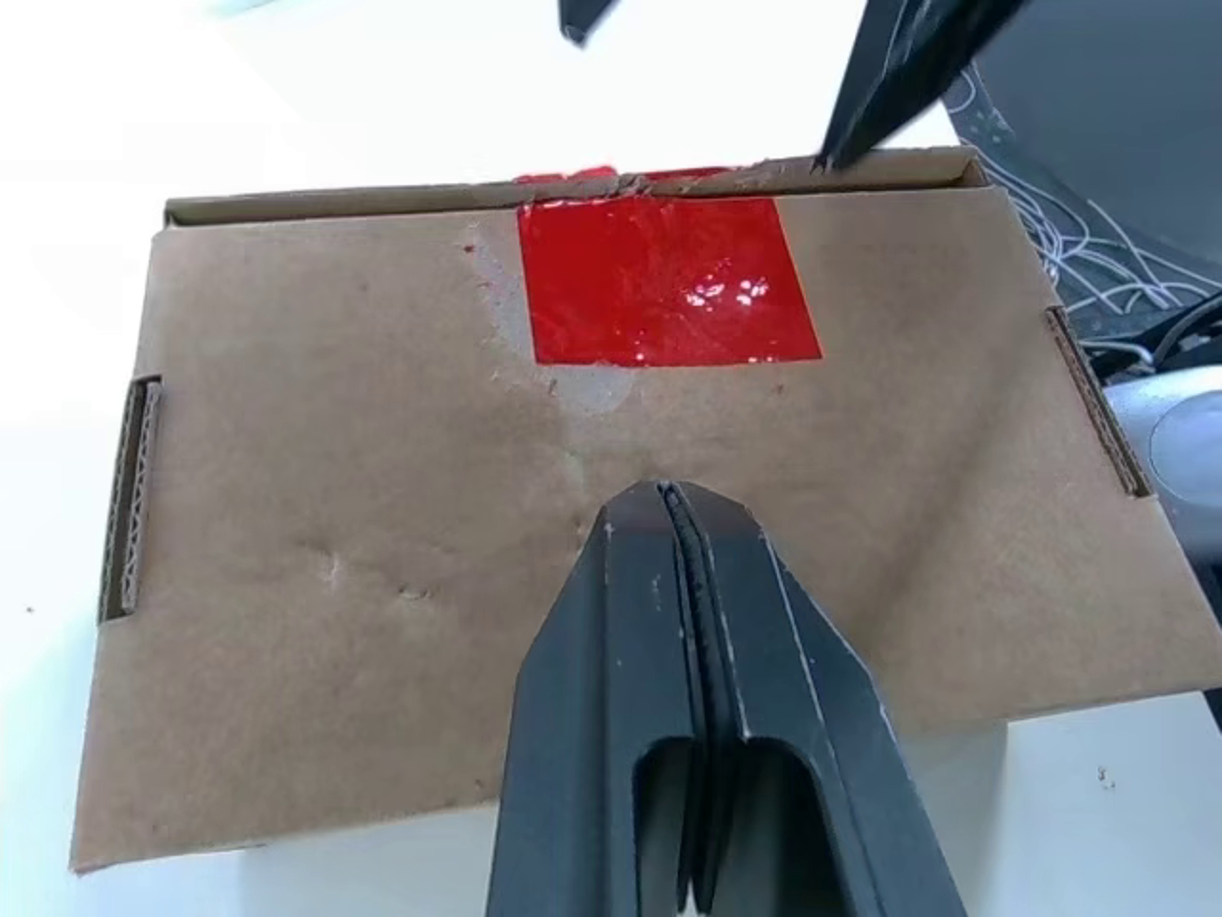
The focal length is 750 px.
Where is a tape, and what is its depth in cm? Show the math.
Position in the image: (669, 283)
Edges: (526, 281), (797, 281)
Apparent size = 797 − 526 = 271 px
Physical size ≈ 4.2 cm
Depth = focal length × physical size ÷ apparent size = 750 × 4.2 ÷ 271 = 11.6 cm
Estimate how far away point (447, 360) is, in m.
0.106
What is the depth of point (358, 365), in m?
0.105
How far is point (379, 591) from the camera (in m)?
0.090
